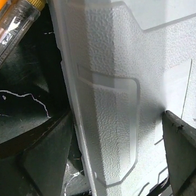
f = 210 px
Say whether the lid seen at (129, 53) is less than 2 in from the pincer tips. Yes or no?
No.
